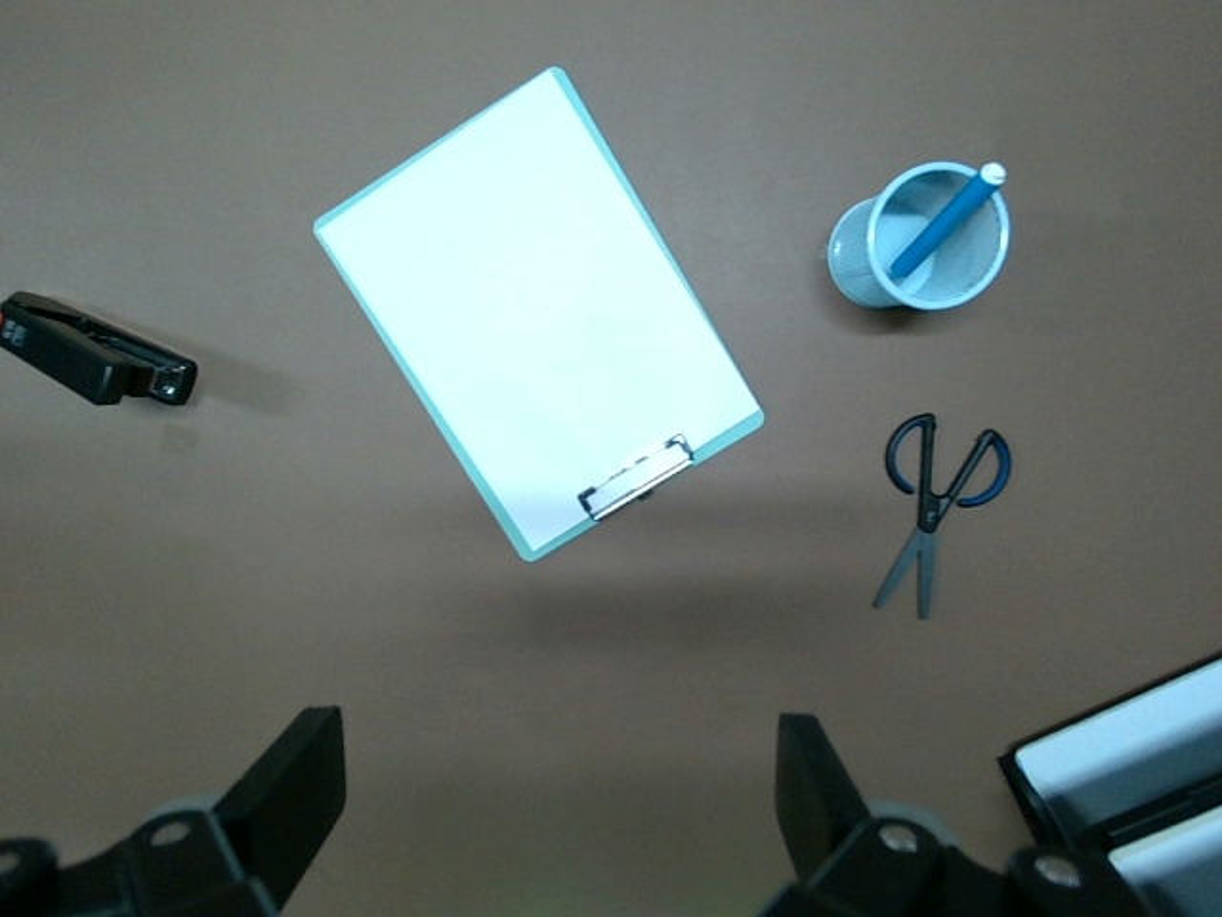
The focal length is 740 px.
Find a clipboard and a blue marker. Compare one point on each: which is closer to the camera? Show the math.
Clipboard: pixel (506, 262), depth ≈ 56.0 cm
Blue marker: pixel (978, 190), depth ≈ 44.3 cm
Depths: 44.3 < 56.0
Answer: blue marker
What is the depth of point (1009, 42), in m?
0.534
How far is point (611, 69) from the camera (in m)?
0.542
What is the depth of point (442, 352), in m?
0.569
